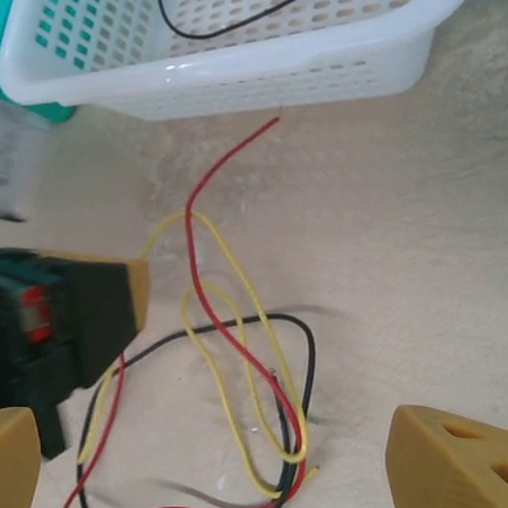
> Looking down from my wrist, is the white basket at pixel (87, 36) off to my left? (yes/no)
yes
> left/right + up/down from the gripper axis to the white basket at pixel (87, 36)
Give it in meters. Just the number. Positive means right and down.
(-0.087, -0.041)
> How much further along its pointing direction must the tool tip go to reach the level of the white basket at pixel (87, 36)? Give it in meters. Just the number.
0.306
